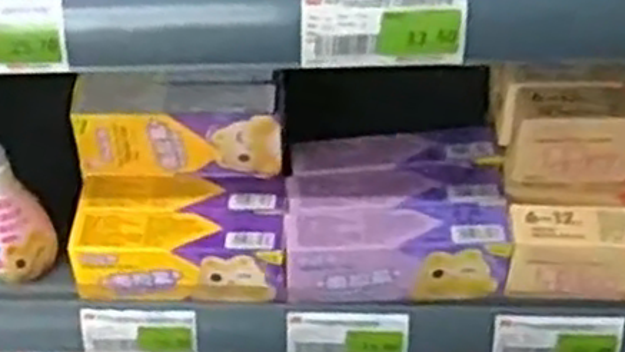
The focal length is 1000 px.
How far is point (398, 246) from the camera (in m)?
0.639
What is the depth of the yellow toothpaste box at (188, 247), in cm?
67.7
